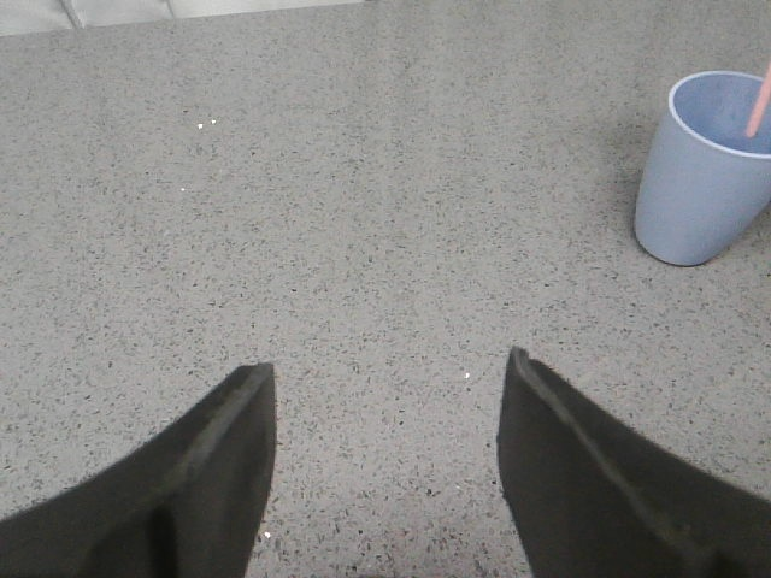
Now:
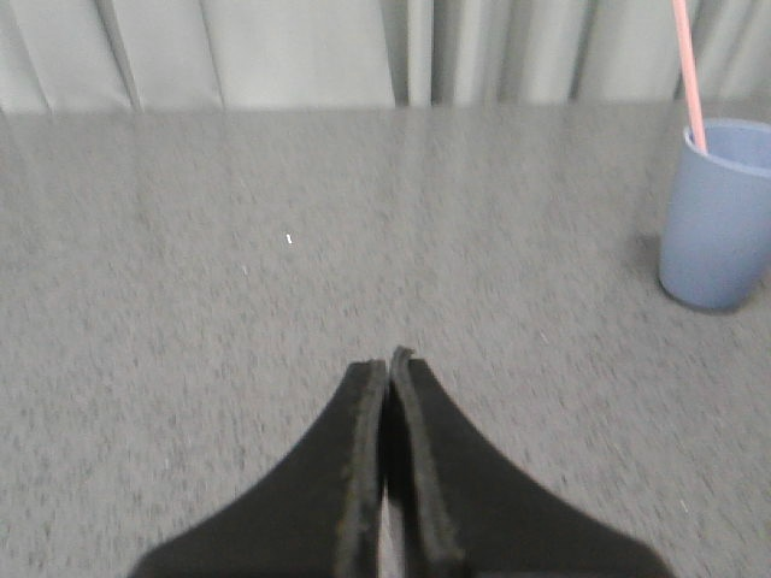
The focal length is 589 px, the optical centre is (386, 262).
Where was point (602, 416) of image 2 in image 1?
hidden
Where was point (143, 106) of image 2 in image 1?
[84, 23]
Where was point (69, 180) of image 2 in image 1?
[17, 132]
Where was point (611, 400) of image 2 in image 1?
[573, 379]
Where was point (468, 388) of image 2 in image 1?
[435, 374]
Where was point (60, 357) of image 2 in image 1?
[36, 361]
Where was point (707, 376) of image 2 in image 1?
[670, 345]
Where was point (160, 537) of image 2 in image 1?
hidden
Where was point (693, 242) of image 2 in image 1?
[668, 206]
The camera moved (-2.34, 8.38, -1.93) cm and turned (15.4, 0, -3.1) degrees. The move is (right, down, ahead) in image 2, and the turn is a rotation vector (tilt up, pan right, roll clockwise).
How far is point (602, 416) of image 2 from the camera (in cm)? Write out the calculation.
Match in image 1: hidden, so can't triangulate
Estimated depth ≈ 31.8 cm
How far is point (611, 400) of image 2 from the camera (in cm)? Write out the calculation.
Match in image 1: (573, 379)
Lens distortion: small
With the camera's turn undone = (573, 379) rotated by (-15.4, 0, 3.1) degrees = (580, 569)
Disparity in y = 569 - 400 = 169 px
Pixels from centre = 569 - 262 = 307 px
Depth = (focal length × move down - pixels from centre × move ahead) / disparity = (589 × 8.38 - 307 × (-1.93)) / 169 = (4935.82 - (-592.51)) / 169 = 5528.33 / 169 = 32.7 cm
